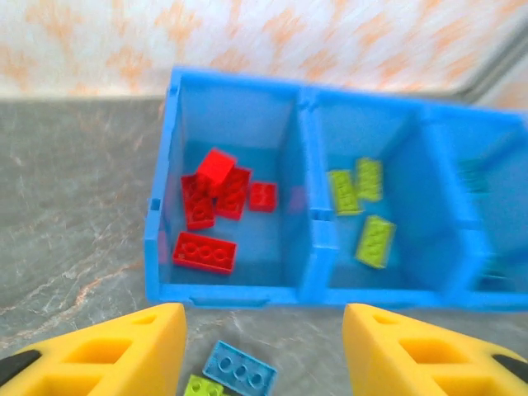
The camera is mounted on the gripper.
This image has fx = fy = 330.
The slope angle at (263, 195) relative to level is 5 deg.
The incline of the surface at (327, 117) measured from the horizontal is 87 deg.
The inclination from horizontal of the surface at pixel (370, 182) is 2 deg.
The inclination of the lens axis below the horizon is 59 deg.
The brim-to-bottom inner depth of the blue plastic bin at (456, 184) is 10.9 centimetres.
